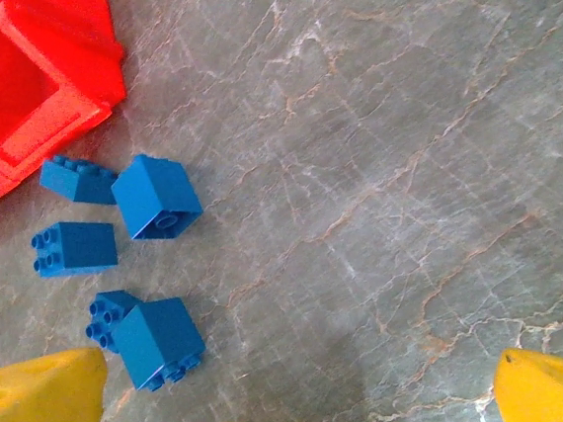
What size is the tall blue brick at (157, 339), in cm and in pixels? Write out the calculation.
True span ~ 4.9 cm
Edges: (141, 304), (177, 381)
Apparent span = sqrt((177 - 141)**2 + (381 - 304)**2) = 85 px
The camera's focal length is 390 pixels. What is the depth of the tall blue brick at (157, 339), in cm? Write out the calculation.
Depth = focal length * true span / apparent span = 390 * 4.9 / 85 = 22.5 cm
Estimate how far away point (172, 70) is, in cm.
25.5
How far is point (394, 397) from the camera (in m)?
0.173
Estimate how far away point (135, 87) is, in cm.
27.4
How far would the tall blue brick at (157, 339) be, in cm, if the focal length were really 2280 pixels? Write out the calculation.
Depth = focal length * true span / apparent span = 2280 * 4.9 / 85 = 131.4 cm
